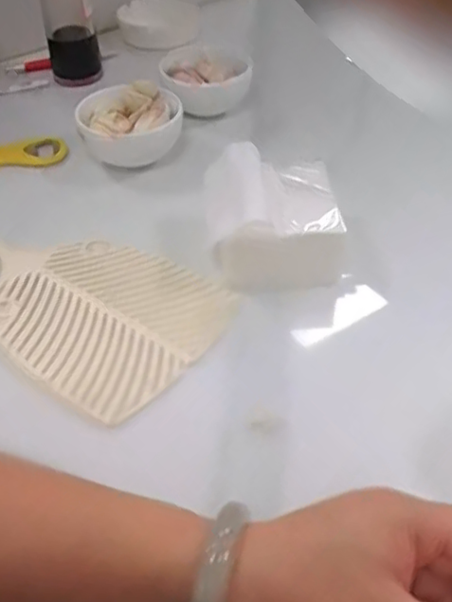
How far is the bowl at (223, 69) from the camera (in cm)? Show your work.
Edge pixels: (159, 73), (252, 73)
Actual size ≈ 9.8 cm
Apparent size = 252 - 159 = 93 px
Focal length ≈ 640 px
Distance from the camera = focal length * actual size / apparent size = 640 * 9.8 / 93 = 67.4 cm
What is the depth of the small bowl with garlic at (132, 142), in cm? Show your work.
Edge pixels: (75, 123), (182, 123)
Actual size ≈ 10.2 cm
Apparent size = 182 - 75 = 107 px
Distance from the camera = focal length * actual size / apparent size = 640 * 10.2 / 107 = 61.0 cm
